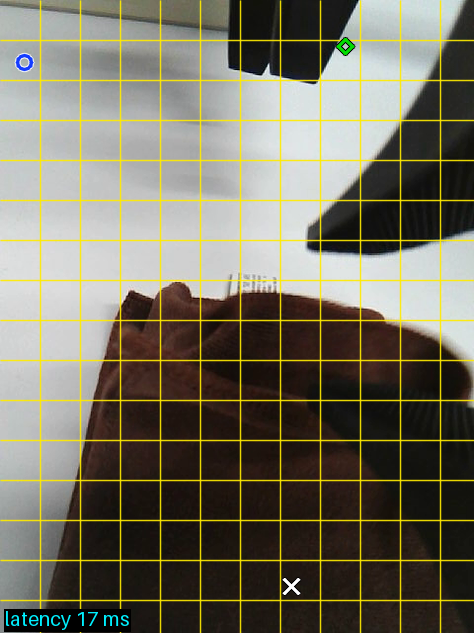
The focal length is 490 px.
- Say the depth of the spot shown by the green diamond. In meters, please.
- 0.446 metres
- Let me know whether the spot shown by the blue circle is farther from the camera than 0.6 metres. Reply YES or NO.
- NO
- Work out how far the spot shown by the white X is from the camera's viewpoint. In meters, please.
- 0.162 metres
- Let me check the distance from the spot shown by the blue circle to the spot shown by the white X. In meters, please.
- 0.364 metres
